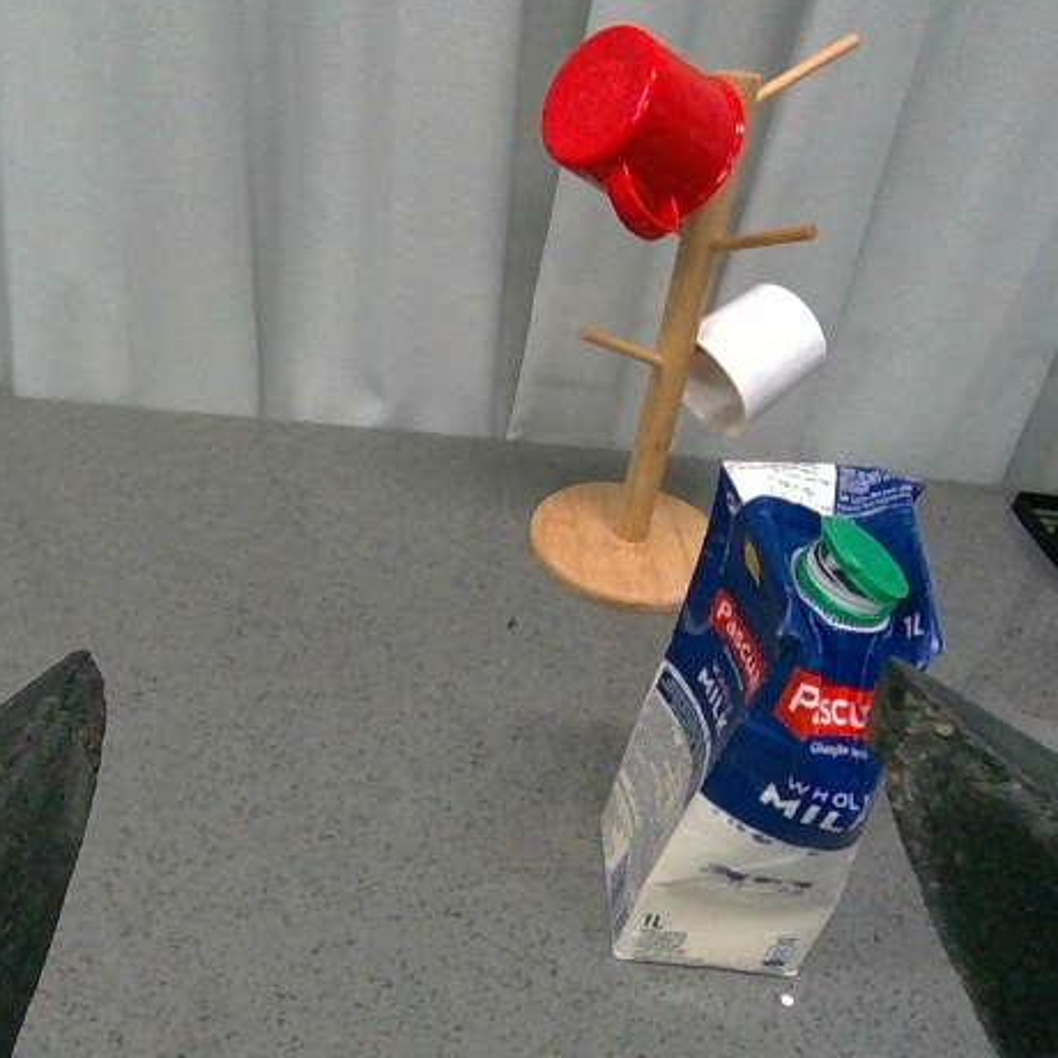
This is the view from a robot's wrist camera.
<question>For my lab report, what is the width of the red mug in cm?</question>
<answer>9.4</answer>
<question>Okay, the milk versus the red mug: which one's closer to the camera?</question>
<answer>milk</answer>
